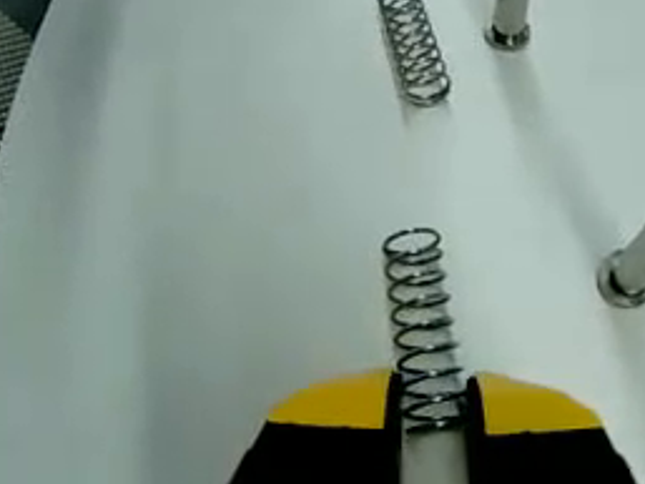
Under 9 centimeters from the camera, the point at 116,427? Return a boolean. false
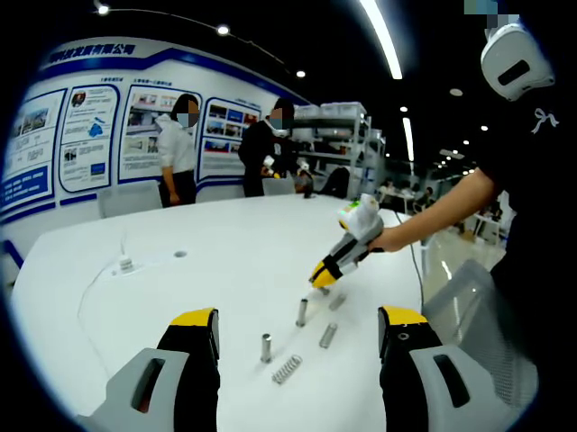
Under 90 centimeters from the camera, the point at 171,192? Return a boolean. false
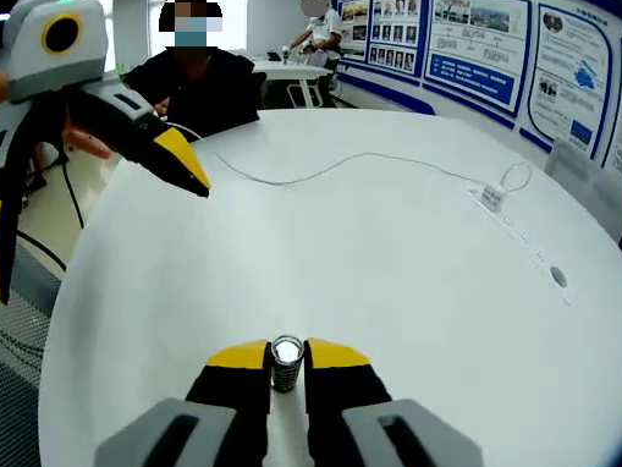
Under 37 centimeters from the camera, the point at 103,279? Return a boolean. true
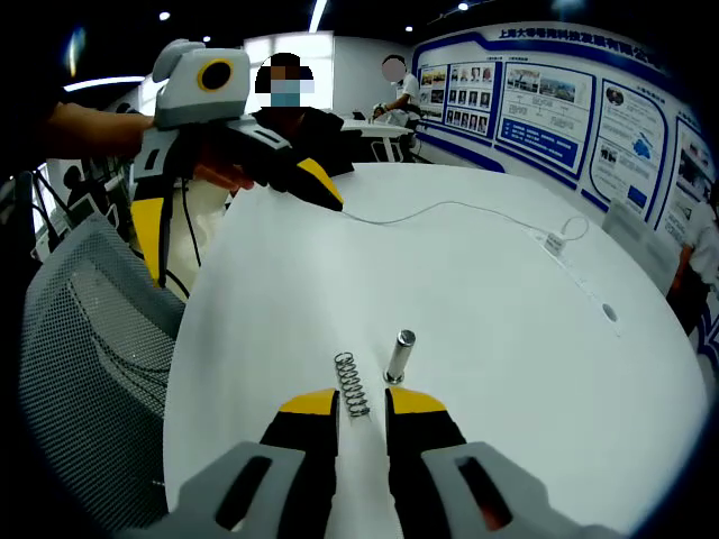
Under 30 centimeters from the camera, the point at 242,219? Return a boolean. false
